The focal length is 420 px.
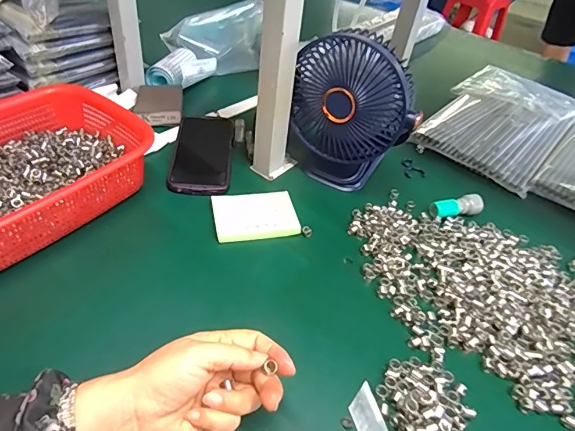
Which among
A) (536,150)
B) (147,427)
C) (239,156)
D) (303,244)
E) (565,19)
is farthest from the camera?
(565,19)

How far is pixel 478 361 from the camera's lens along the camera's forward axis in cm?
40.0

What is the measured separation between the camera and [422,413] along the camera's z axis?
0.341m

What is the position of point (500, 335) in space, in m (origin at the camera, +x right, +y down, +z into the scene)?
(0.197, 0.112, 0.412)

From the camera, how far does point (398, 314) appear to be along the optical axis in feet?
1.388

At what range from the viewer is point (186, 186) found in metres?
0.523

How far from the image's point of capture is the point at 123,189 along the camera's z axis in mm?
485

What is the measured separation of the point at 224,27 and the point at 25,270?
58.0 centimetres

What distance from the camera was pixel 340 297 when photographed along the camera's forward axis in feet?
1.433

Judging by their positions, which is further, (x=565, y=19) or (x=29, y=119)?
(x=565, y=19)

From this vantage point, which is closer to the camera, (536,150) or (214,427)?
(214,427)

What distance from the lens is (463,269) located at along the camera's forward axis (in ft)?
1.564

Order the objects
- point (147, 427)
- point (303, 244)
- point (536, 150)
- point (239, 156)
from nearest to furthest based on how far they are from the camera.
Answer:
point (147, 427) → point (303, 244) → point (239, 156) → point (536, 150)

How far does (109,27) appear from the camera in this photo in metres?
0.633

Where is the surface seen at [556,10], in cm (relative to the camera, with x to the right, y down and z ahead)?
(140.3, -107.7, 234.3)

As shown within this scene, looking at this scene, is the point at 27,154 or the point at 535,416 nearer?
the point at 535,416

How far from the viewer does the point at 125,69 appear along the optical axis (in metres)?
0.681

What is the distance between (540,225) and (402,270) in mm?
223

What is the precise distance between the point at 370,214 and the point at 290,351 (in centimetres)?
21.0

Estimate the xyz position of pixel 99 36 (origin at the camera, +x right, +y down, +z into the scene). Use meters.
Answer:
(-0.287, -0.273, 0.626)

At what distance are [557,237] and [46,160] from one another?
0.631 m

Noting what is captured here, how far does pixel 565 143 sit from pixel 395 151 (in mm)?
281

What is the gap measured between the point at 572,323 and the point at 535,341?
0.049 meters
